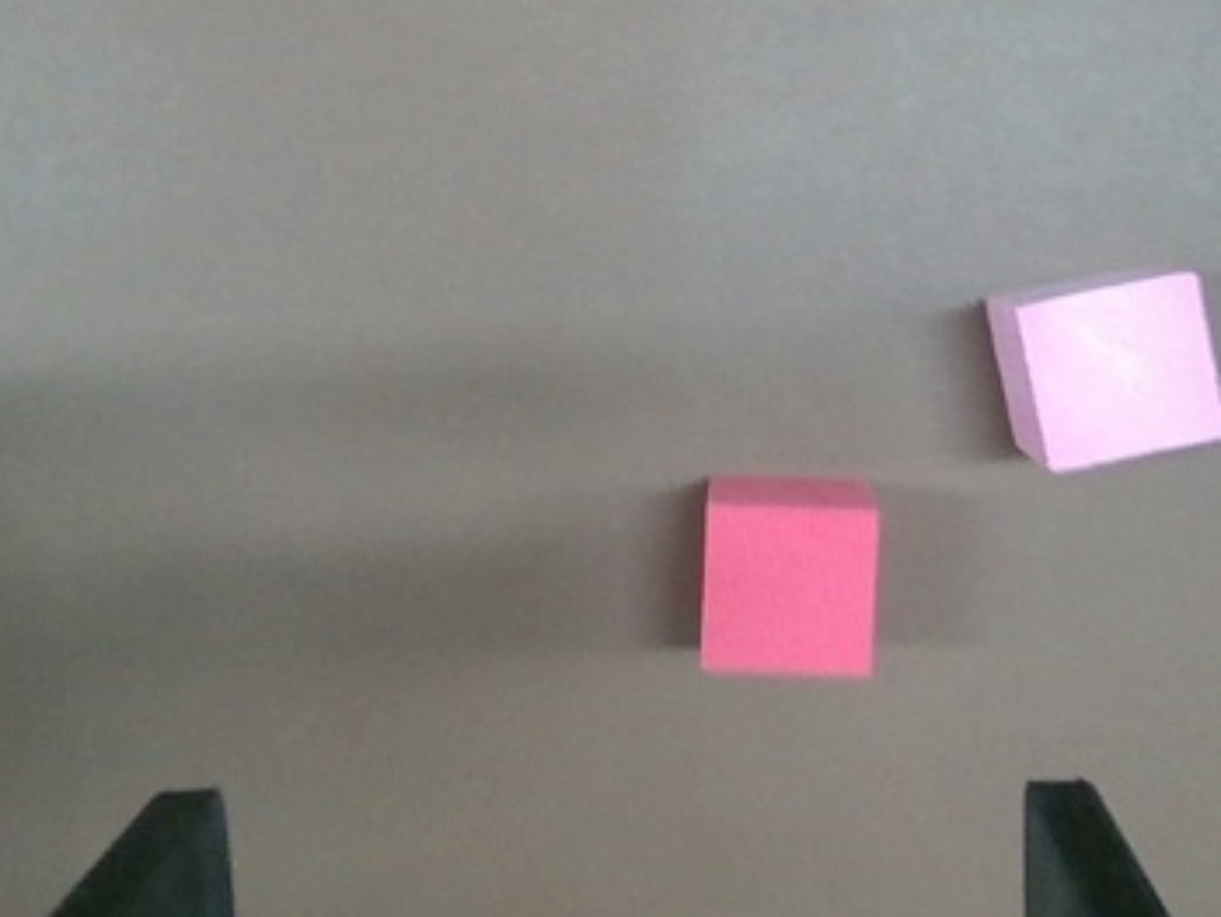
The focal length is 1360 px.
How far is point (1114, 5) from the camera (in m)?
0.509
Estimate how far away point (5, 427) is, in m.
0.533
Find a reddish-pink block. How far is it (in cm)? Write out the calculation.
Position in the image: (793, 549)
Endpoints: (707, 573), (874, 580)
Size in the image = √((874 - 707)² + (580 - 573)²) = 167 px
Real size ≈ 5.8 cm
Depth = focal length × real size / size in the image = 1360 × 5.8 / 167 = 47.2 cm
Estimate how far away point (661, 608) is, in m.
0.530
